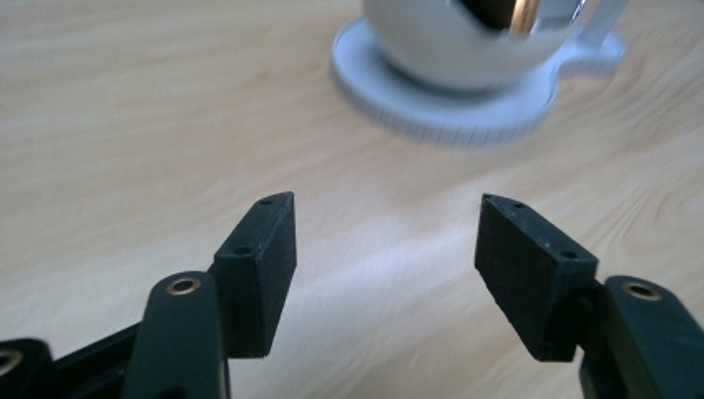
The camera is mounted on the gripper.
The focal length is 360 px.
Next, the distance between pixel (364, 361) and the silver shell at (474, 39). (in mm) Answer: About 168 millimetres
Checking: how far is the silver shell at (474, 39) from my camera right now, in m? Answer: About 0.190 metres
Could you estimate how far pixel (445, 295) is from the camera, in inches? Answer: About 6.5 inches
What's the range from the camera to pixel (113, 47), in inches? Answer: About 10.7 inches
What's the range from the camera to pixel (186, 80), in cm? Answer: About 25.2 centimetres
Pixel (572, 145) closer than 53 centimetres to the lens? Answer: Yes
